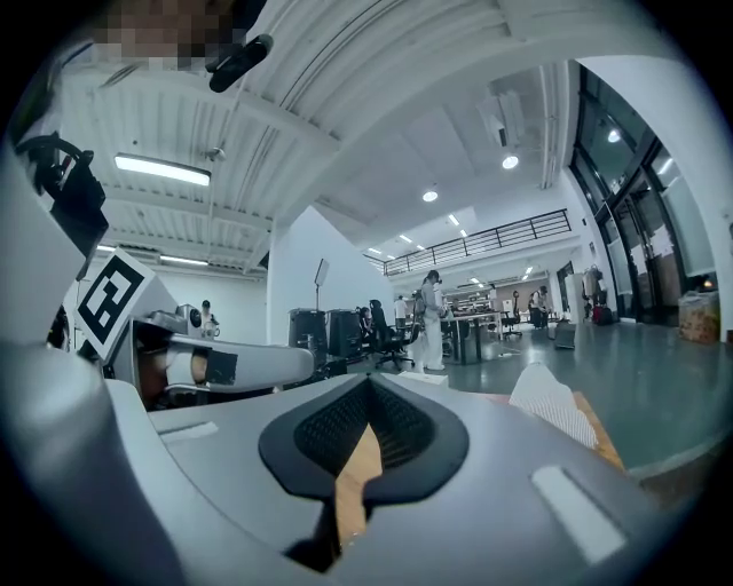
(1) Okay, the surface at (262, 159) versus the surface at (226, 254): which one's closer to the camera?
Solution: surface at (262, 159)
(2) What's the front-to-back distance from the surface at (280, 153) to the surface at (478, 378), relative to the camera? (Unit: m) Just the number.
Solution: 0.34
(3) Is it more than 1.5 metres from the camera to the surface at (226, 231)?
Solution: Yes
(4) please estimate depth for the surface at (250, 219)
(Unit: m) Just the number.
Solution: 2.36
